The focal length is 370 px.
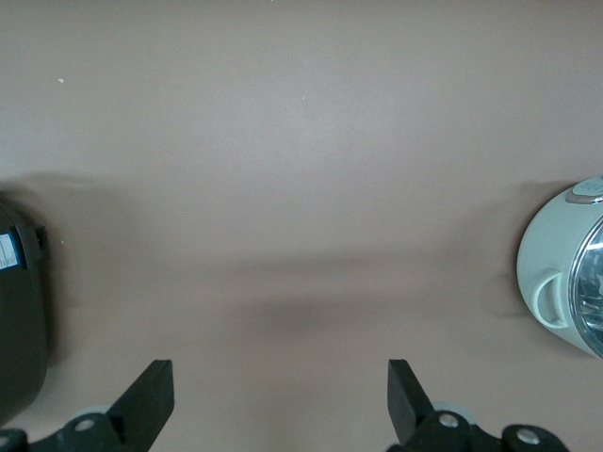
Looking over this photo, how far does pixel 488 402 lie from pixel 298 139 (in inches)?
20.51

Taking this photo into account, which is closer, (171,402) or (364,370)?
(171,402)

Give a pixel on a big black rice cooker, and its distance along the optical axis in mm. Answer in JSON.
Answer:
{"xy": [18, 311], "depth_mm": 515}

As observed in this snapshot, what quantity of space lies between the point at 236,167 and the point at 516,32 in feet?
1.470

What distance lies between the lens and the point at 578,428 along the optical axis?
59.2 centimetres

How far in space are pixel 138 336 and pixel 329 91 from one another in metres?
0.490

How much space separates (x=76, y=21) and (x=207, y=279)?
426mm

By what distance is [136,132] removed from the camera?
0.549m

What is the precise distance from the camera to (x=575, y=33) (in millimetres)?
514

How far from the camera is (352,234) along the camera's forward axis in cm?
56.1

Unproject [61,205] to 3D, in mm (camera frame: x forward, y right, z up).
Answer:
(567, -380, 38)

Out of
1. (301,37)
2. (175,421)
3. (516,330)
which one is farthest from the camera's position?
(175,421)

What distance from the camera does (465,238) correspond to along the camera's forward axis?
0.557 m

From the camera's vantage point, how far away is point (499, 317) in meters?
0.572

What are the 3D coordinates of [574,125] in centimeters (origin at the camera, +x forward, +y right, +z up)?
(53.0, 39.5, 15.3)

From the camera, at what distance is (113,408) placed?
11.7cm

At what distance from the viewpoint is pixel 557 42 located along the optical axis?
516mm
